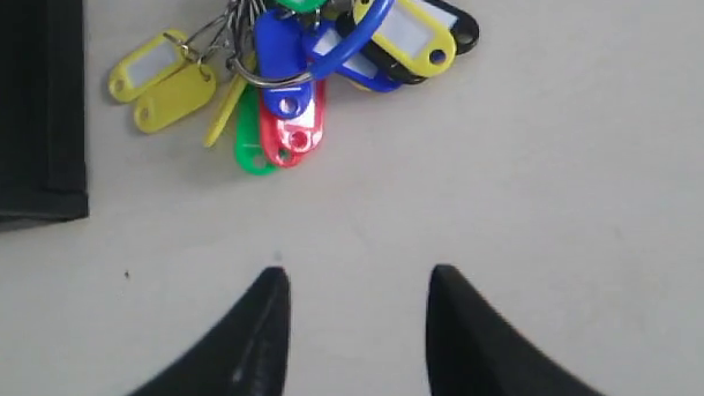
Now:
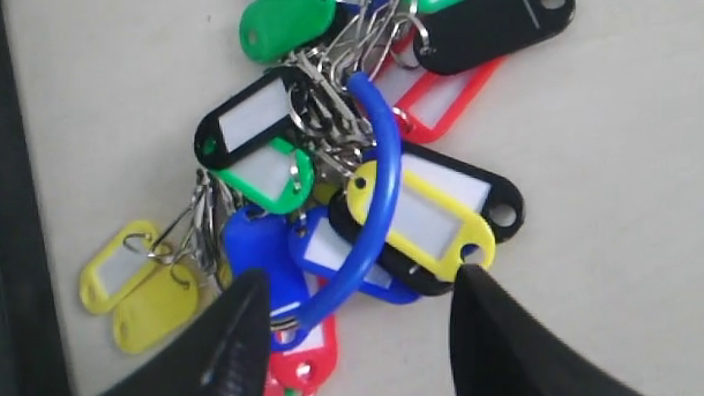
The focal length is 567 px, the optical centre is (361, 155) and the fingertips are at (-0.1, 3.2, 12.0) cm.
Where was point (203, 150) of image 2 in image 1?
out of view
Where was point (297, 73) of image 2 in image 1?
out of view
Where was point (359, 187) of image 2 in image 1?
[363, 3]
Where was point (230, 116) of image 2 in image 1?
out of view
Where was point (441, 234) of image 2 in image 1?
[418, 41]
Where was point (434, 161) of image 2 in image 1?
out of view
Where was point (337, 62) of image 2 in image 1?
out of view
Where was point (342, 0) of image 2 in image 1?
out of view
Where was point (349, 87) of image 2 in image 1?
out of view
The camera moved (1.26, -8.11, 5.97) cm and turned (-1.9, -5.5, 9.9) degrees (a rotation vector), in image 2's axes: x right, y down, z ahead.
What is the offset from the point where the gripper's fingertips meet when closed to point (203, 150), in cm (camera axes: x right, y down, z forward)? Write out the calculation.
Same point in image 1: out of view, so can't triangulate
Depth by eye ≈ 19.1 cm
Right of the camera = (x − centre x) × depth / focal length = (203 − 361) × 19.1 / 567 = -5.3 cm
Down from the camera = (y − centre y) × depth / focal length = (150 − 155) × 19.1 / 567 = -0.2 cm
From the fingertips = (right, down, depth) − fingertips = (-5.3, -0.2, 19.1) − (-0.1, 3.2, 12.0) = (-5.2, -3.4, 7.1) cm
If I closed now, would that point be between the fingertips? no
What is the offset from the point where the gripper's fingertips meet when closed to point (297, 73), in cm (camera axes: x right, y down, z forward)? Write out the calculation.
Same point in image 1: out of view, so can't triangulate
Depth by eye ≈ 17.7 cm
Right of the camera = (x − centre x) × depth / focal length = (297 − 361) × 17.7 / 567 = -2.0 cm
Down from the camera = (y − centre y) × depth / focal length = (73 − 155) × 17.7 / 567 = -2.6 cm
From the fingertips = (right, down, depth) − fingertips = (-2.0, -2.6, 17.7) − (-0.1, 3.2, 12.0) = (-1.9, -5.8, 5.7) cm
If I closed now, would that point be between the fingertips? no
